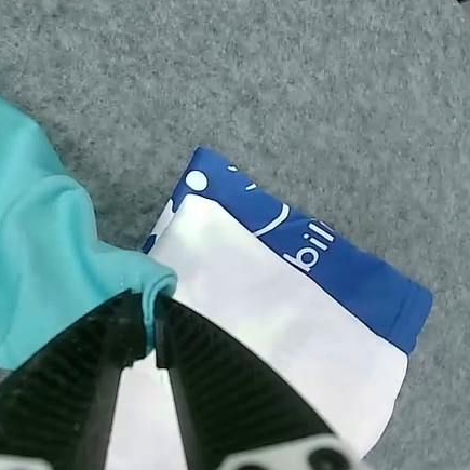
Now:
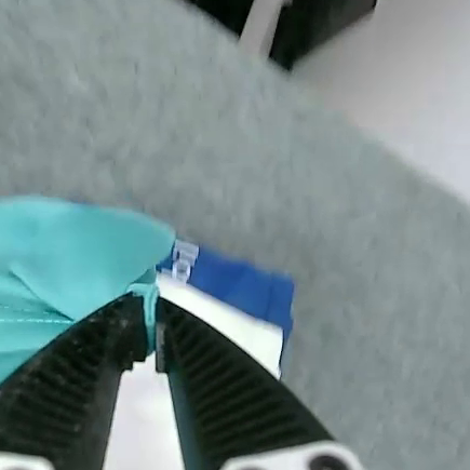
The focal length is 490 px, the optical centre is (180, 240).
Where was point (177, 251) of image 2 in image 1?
[308, 235]
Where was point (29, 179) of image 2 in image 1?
[152, 109]
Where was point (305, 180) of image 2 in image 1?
[466, 172]
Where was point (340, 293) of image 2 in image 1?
[468, 313]
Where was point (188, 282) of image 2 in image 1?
[310, 277]
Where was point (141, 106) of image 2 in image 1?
[300, 39]
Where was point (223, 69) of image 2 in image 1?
[409, 10]
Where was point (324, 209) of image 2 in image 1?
out of view
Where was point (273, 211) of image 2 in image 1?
[421, 202]
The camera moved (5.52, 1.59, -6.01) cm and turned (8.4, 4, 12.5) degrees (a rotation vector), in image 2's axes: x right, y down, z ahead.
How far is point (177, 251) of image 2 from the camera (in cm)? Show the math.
Match in image 1: (308, 235)
Lens distortion: small
Corrected for the turn = (308, 235) rotated by (-8.4, -4, -12.5) degrees = (277, 282)
Shift in x = 277 - 177 = 100 px
Pixels from centre = 277 - 180 = 97 px
Depth = (focal length · move right - pixels from centre · move ahead) / shift = (490 · 5.52 - 97 · (-6.01)) / 100 = (2704.8 - (-582.97)) / 100 = 3287.77 / 100 = 32.9 cm
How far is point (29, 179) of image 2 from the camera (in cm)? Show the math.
Match in image 1: (152, 109)
Lens distortion: small
Corrected for the turn = (152, 109) rotated by (-8.4, -4, -12.5) degrees = (99, 195)
Shift in x = 99 - 29 = 70 px
Pixels from centre = 99 - 180 = -81 px
Depth = (focal length · move right - pixels from centre · move ahead) / shift = (490 · 5.52 - (-81) · (-6.01)) / 70 = (2704.8 - 486.81) / 70 = 2217.99 / 70 = 31.7 cm
